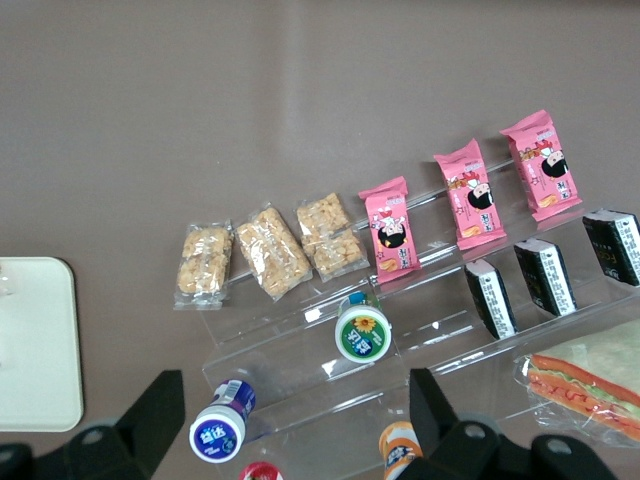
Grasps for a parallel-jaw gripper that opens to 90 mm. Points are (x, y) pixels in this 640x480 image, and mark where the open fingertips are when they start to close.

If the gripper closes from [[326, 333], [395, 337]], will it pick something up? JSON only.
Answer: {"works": true}

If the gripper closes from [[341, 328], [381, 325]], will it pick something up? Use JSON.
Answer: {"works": false, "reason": "too_narrow"}

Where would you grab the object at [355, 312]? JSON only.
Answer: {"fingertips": [[325, 332], [397, 321]]}

